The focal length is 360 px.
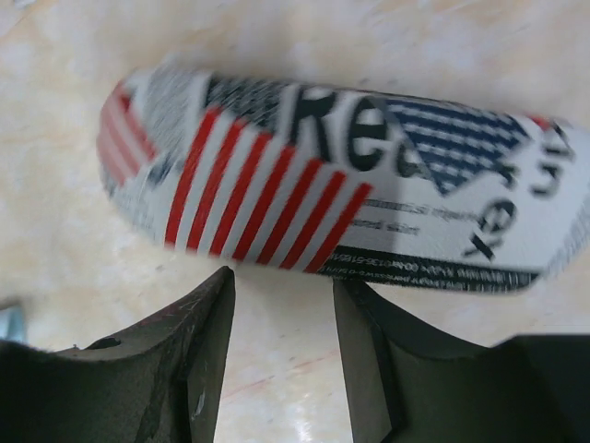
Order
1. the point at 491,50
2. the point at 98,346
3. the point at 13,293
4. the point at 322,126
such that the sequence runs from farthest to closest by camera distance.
the point at 13,293
the point at 491,50
the point at 322,126
the point at 98,346

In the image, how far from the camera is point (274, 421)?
178 mm

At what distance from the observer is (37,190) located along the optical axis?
0.490 feet

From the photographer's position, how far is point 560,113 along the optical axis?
0.420 ft

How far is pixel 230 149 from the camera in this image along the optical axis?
10.1 centimetres

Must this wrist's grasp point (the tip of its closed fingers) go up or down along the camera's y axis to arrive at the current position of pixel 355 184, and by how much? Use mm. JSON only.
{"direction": "up", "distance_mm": 31}

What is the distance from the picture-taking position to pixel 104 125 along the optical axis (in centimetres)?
11.0

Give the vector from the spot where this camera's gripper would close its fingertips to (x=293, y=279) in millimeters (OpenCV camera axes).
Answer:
(3, 3, 5)

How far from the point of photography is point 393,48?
12.5 cm

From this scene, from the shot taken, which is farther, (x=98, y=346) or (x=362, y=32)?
(x=362, y=32)

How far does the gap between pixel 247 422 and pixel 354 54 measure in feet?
0.568

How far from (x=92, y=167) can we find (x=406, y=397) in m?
0.141

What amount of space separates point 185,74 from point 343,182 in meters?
0.054

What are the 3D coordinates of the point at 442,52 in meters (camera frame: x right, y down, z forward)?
(0.051, -0.060, 0.124)

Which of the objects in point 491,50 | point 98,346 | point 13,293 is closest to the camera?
point 98,346

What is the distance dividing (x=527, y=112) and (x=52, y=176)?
0.186m

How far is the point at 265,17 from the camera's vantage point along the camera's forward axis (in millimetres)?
125

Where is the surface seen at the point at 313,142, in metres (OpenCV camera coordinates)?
(0.005, -0.022, 0.098)

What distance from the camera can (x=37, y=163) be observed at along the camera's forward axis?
0.479 feet

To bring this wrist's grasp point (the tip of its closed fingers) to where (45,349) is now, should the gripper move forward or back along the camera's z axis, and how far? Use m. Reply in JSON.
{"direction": "forward", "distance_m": 0.026}

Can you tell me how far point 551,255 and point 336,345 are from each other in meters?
0.092

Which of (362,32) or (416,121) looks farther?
(362,32)

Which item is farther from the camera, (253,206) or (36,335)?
(36,335)

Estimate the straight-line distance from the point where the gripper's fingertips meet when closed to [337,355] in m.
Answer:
0.049

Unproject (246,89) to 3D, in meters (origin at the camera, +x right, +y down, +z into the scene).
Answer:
(-0.013, -0.037, 0.099)

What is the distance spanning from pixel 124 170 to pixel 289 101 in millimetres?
55

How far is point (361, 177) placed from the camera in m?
0.101
